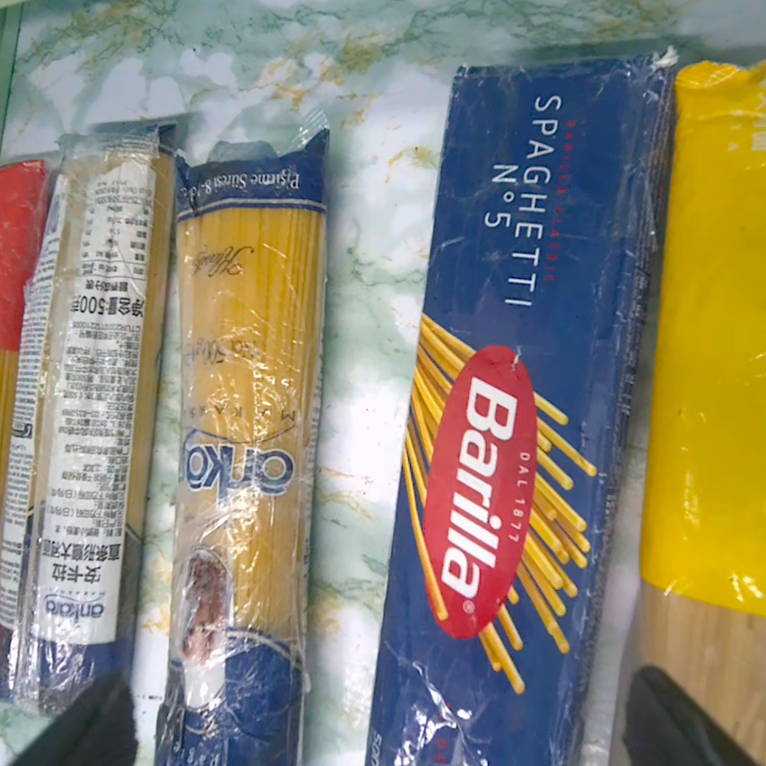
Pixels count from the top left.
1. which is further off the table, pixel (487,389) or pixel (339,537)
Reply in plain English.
Pixel (487,389) is higher.
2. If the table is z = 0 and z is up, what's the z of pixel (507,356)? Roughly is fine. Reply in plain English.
It's 4 centimetres up.
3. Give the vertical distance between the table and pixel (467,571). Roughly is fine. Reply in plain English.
It's 4 centimetres up.
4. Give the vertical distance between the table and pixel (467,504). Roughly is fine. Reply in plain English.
Its height is 4 centimetres.
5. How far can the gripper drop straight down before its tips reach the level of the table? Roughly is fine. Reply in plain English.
The tips are 14 centimetres up.
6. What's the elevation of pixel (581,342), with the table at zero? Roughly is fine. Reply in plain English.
It's 3 centimetres up.
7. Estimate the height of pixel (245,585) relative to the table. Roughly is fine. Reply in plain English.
Its height is 3 centimetres.
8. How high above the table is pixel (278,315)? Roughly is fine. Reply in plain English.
It's 3 centimetres up.
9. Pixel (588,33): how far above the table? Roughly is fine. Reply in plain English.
It's 0 centimetres up.
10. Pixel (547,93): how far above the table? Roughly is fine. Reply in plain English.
It's 3 centimetres up.
